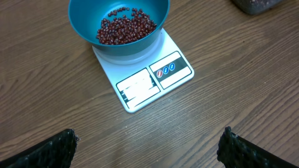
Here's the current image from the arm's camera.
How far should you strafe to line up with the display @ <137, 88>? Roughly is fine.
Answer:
left by 1 inch
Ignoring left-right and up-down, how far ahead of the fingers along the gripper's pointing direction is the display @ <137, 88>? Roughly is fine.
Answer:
7 inches
